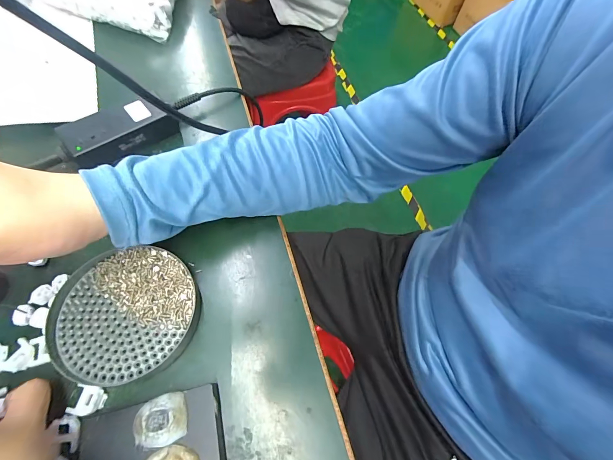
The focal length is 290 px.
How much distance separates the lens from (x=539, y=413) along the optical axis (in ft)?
0.760

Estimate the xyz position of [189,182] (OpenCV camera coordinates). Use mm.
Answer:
(-95, -39, 236)

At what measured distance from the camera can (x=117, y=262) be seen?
26.4 centimetres

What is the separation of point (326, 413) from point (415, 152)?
0.239 meters

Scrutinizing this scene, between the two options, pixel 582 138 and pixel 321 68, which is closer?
pixel 582 138

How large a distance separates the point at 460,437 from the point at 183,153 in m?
0.434

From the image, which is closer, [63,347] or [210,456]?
[210,456]

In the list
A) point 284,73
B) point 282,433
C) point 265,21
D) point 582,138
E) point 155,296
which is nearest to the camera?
point 582,138

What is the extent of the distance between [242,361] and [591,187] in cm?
27.9

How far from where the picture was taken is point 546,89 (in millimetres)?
184

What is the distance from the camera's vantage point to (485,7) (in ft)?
5.842

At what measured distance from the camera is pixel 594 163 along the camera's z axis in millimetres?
176

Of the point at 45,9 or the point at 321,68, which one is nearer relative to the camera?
the point at 45,9

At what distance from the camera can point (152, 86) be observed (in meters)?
0.524

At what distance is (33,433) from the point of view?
179 mm

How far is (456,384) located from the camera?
0.325m

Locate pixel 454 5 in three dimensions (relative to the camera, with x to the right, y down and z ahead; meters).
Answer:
(1.025, -1.552, 2.004)

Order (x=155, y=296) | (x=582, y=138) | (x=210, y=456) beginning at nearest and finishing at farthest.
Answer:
1. (x=582, y=138)
2. (x=210, y=456)
3. (x=155, y=296)

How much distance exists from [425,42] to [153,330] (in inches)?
95.55

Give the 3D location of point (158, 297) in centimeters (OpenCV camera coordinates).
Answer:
(-13.0, 5.9, 25.5)

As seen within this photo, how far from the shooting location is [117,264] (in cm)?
26.3

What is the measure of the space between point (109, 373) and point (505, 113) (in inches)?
14.23

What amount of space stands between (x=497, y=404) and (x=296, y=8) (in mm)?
855
